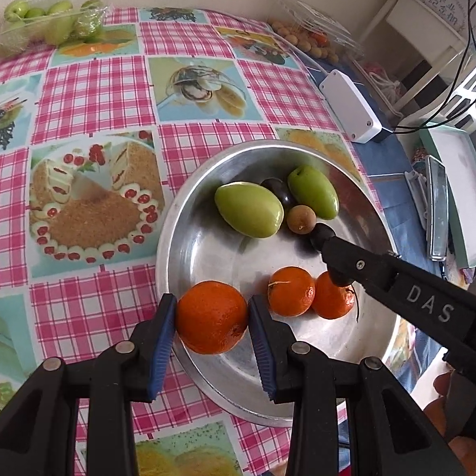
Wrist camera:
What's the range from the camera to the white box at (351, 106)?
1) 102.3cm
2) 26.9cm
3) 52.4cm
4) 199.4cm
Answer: 2) 26.9cm
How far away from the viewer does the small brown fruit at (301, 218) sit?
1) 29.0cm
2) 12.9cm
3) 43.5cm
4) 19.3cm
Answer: 4) 19.3cm
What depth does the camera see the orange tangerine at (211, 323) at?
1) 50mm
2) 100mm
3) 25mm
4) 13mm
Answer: 2) 100mm
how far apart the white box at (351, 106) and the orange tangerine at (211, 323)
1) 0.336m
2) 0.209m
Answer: 1) 0.336m
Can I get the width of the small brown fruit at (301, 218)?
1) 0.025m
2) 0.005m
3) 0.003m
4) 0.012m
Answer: 1) 0.025m
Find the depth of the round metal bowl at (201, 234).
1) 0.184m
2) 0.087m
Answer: 1) 0.184m
